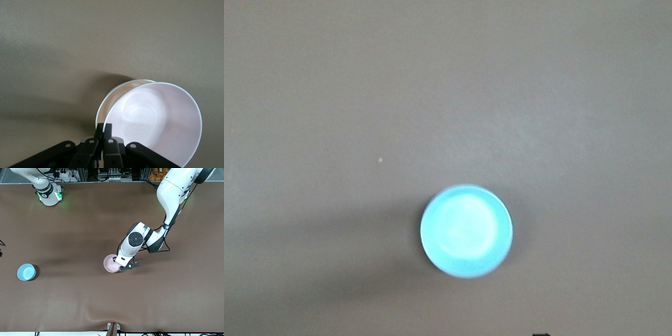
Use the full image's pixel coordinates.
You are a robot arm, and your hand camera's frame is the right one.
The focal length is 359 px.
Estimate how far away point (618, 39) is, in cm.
48.7
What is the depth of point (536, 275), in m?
0.519
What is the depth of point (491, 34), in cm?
48.7
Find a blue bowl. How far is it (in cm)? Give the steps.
Position in the image: (467, 231)
Opposite edges: (420, 231), (512, 231)
Apparent span = 512 - 420 = 92 px
Actual span ≈ 12.6 cm
Distance from the camera = focal length · actual span / apparent span = 359 · 12.6 / 92 = 49.2 cm
